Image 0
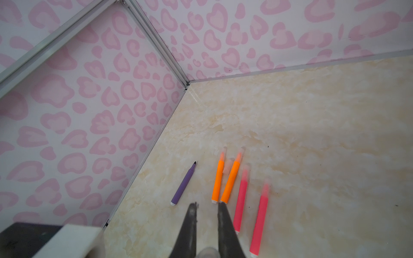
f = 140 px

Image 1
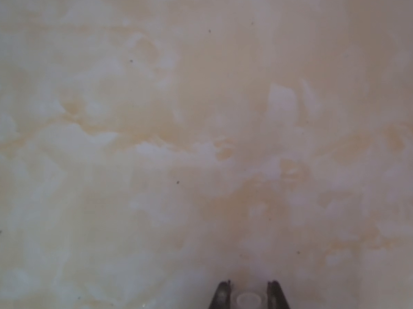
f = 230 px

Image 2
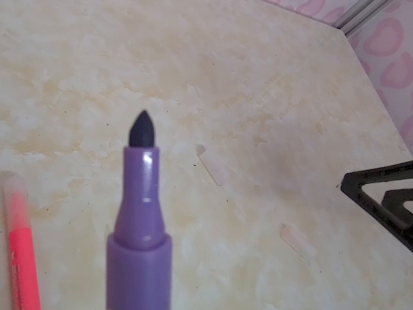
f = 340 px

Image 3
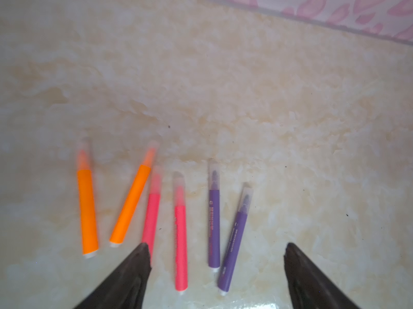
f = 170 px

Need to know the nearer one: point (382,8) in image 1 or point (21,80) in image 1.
point (382,8) in image 1
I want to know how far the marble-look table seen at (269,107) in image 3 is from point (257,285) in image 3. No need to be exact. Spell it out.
two hundred sixty-four millimetres
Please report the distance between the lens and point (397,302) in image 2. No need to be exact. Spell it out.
four hundred forty-nine millimetres
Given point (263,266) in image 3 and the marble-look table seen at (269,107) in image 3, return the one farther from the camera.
the marble-look table seen at (269,107) in image 3
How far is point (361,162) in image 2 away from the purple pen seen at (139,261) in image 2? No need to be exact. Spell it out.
five hundred forty-two millimetres
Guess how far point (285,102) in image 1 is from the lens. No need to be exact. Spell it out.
ninety-four millimetres
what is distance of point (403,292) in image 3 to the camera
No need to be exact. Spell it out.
two hundred sixty-seven millimetres
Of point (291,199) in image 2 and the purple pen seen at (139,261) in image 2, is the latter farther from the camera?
no
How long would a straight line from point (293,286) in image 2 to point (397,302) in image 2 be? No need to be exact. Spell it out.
one hundred sixty-seven millimetres
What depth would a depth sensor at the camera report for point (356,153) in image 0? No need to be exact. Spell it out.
two hundred sixty-four millimetres
